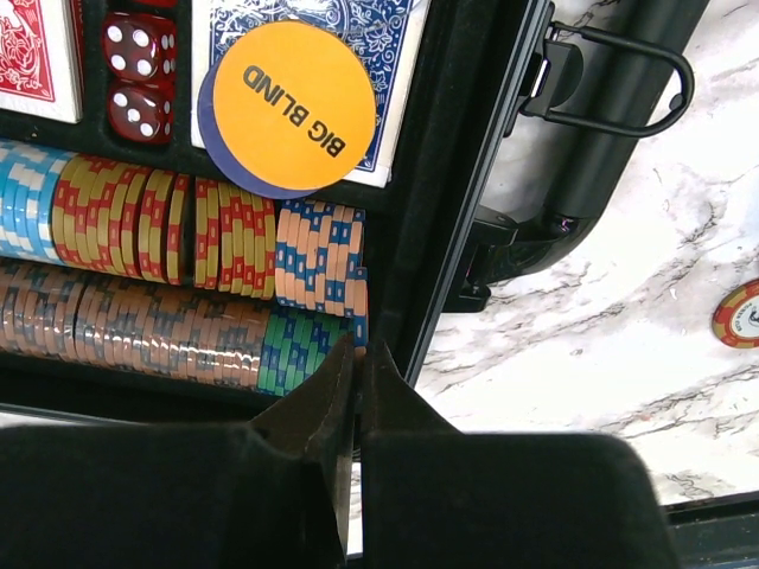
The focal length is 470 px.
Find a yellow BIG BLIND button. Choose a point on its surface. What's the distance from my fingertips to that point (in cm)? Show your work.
Where the fingertips would meet: pixel (362, 348), depth ≈ 14.9 cm
Yellow BIG BLIND button: pixel (293, 94), depth ≈ 13.4 cm
Ahead = object depth - fingertip depth = 13.4 - 14.9 = -1.5 cm
Right of the fingertips ≈ -1.9 cm
Down from the fingertips ≈ -7.5 cm
Total distance = sqrt(ahead^2 + right^2 + down^2) = sqrt((-1.5)^2 + (-1.9)^2 + (-7.5)^2) = 7.9 cm
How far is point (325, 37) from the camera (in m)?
0.126
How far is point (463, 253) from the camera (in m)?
0.149
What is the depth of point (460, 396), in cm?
24.8
